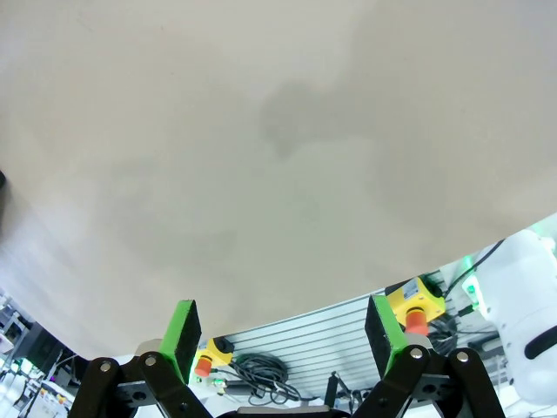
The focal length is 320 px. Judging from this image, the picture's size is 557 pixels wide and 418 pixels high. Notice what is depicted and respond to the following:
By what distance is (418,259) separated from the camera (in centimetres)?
30.3

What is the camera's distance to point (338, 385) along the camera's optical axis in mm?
683

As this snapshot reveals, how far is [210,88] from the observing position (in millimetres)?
236

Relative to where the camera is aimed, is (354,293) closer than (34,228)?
Yes

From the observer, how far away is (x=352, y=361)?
698 millimetres

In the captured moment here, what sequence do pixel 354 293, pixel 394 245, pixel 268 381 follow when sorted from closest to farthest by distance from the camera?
pixel 394 245
pixel 354 293
pixel 268 381

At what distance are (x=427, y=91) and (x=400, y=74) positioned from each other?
0.083ft

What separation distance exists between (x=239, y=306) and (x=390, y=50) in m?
0.334

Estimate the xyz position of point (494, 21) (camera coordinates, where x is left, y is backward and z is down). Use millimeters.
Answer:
(-160, -161, -143)

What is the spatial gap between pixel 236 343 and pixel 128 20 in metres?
0.701

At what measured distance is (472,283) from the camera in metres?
0.444

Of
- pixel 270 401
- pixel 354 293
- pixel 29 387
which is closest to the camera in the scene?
pixel 354 293

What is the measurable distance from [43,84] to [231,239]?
27.0 centimetres

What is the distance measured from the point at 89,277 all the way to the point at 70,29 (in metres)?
0.365

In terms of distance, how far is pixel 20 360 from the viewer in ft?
5.950

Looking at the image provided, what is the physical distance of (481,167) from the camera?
9.18 inches

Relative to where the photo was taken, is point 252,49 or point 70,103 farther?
point 70,103

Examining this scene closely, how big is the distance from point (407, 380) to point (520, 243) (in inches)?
17.45

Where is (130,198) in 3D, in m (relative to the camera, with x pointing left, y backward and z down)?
(0.159, -0.320, -0.019)

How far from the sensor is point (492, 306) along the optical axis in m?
0.379

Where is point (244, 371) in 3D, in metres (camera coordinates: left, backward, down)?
(0.084, -0.756, 0.405)

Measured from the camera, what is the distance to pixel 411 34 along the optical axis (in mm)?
185

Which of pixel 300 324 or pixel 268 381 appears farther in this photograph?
pixel 268 381
